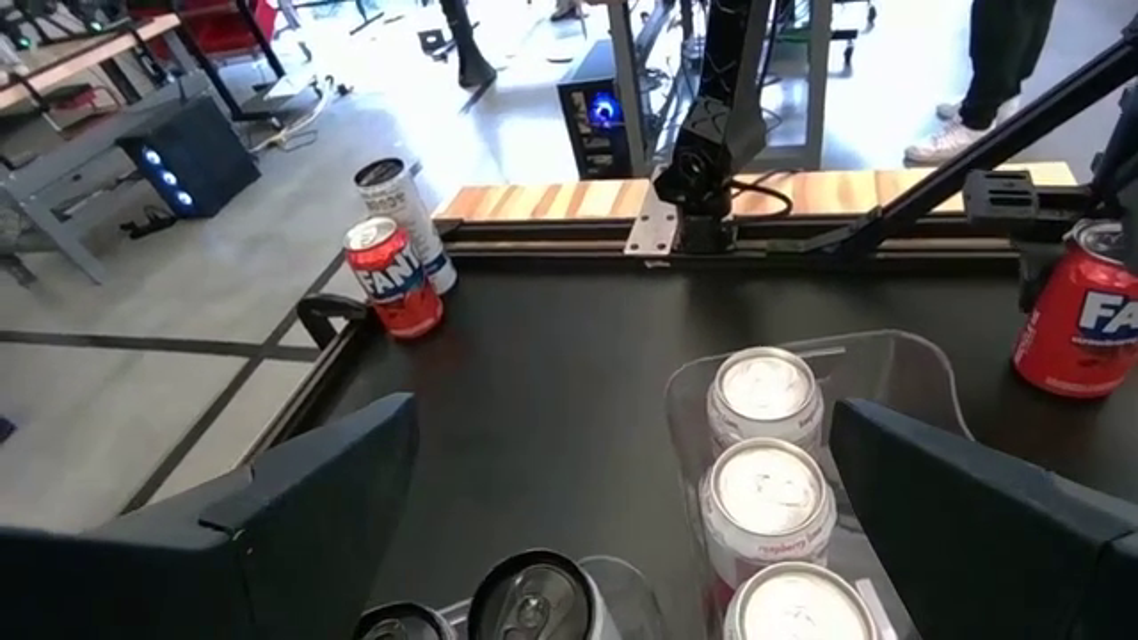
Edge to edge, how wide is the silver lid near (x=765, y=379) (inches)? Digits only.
2
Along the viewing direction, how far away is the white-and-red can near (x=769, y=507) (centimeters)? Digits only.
28
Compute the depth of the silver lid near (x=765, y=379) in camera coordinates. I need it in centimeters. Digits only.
34
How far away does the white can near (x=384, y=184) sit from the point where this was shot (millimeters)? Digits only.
589
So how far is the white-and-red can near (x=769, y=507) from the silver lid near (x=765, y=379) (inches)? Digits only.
3
